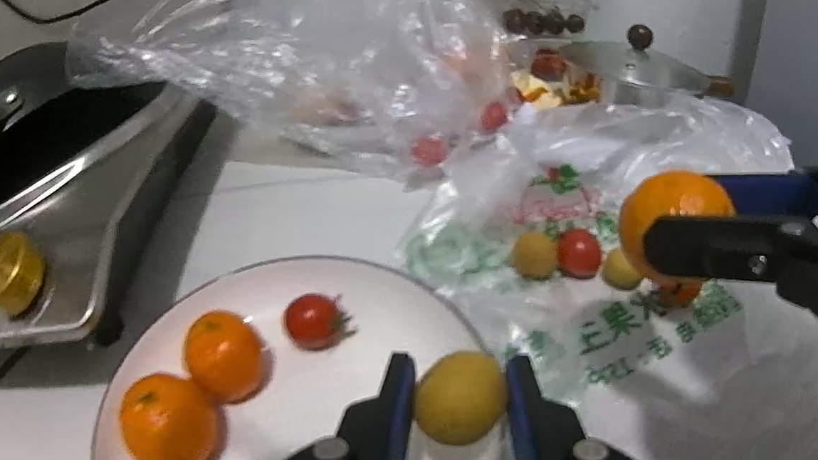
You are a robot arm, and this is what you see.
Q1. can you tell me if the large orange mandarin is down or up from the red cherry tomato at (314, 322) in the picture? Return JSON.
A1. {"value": "up"}

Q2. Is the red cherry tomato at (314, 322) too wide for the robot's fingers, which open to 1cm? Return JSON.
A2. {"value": true}

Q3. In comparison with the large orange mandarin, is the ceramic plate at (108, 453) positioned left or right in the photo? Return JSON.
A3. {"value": "left"}

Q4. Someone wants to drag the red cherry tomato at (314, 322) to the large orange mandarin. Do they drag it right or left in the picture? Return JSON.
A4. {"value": "right"}

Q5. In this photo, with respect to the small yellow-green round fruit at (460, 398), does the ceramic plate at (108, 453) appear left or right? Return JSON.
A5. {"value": "left"}

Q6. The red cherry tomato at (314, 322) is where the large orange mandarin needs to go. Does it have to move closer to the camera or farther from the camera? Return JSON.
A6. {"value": "farther"}

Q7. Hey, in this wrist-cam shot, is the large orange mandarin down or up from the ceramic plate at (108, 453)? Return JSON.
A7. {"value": "up"}

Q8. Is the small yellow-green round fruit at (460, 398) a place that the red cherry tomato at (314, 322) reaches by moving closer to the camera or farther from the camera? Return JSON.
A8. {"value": "closer"}

